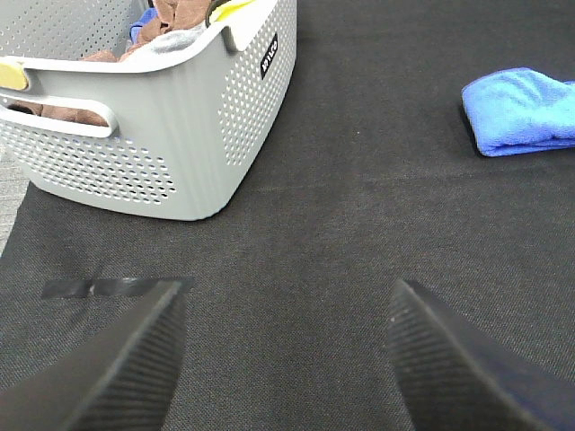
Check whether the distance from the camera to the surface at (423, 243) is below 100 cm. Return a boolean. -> true
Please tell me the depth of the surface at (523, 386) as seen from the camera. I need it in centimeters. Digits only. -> 7.1
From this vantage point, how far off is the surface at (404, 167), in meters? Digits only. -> 0.488
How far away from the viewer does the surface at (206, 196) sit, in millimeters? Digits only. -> 419
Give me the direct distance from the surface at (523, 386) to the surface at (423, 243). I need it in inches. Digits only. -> 14.4
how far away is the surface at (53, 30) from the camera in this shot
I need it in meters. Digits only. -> 0.502
